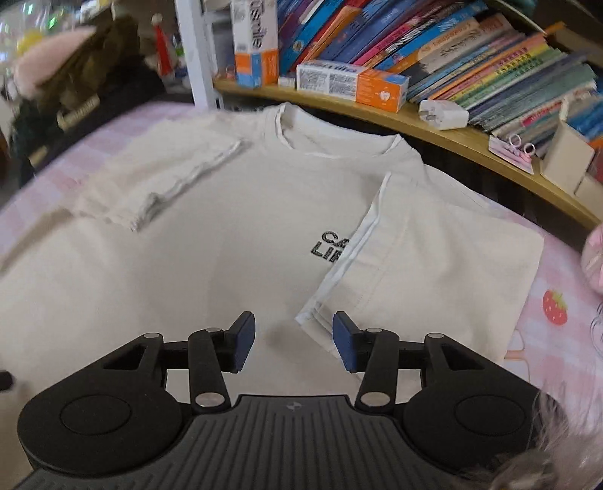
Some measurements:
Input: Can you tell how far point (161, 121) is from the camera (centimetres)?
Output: 39.7 centimetres
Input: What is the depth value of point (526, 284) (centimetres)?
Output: 18.8 centimetres
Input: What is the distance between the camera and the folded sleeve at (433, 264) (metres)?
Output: 0.206 metres
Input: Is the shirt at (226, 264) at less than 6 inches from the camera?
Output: no
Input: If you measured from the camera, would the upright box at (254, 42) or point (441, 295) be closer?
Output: point (441, 295)
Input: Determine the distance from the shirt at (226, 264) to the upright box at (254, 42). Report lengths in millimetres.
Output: 322 millimetres
